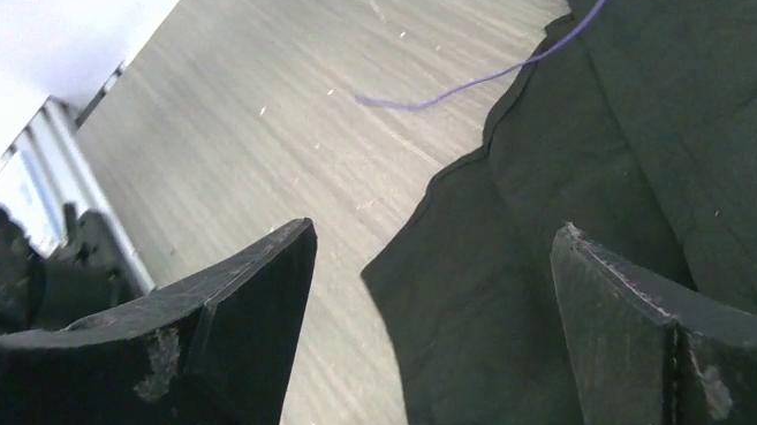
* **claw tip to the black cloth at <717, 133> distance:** 7 in
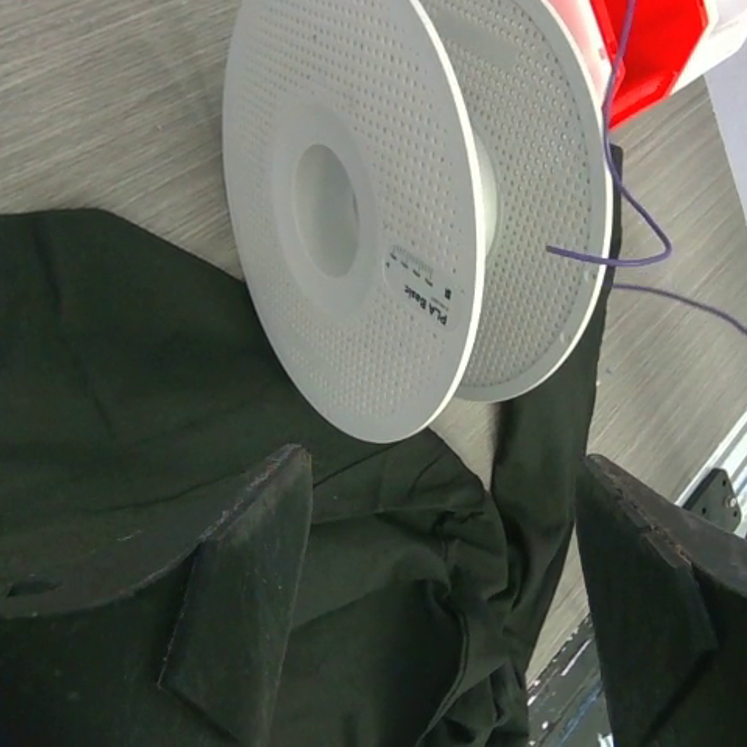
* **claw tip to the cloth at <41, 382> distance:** 9 in
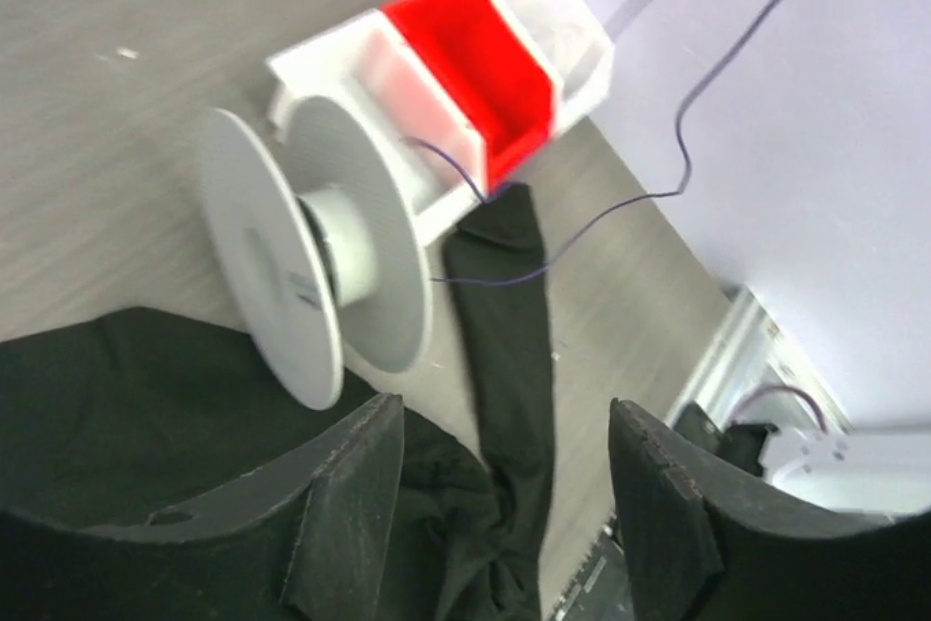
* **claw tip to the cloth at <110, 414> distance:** 15 in
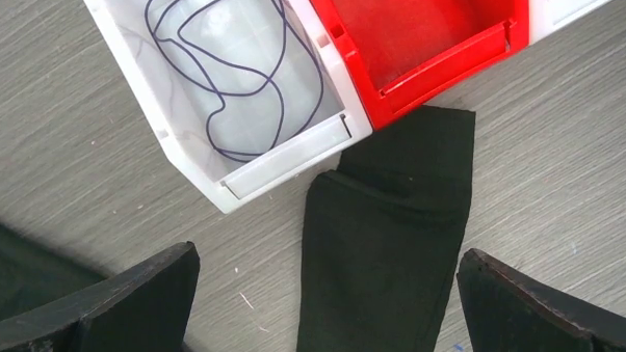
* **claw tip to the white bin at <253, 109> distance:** 9 in
